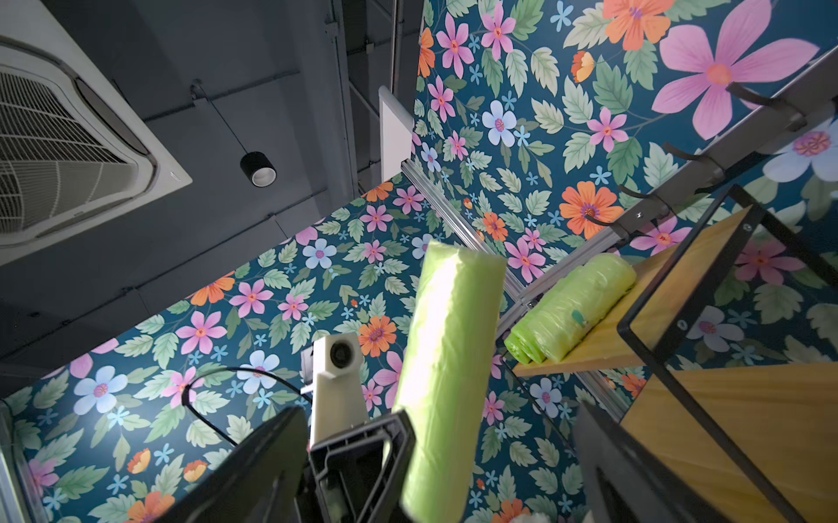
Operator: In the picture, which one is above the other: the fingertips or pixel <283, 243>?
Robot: pixel <283, 243>
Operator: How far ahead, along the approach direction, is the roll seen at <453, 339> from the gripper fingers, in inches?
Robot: 2.1 inches
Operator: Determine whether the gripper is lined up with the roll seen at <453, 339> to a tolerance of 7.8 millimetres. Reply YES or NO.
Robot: NO
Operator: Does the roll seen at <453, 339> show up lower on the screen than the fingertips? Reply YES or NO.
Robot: NO
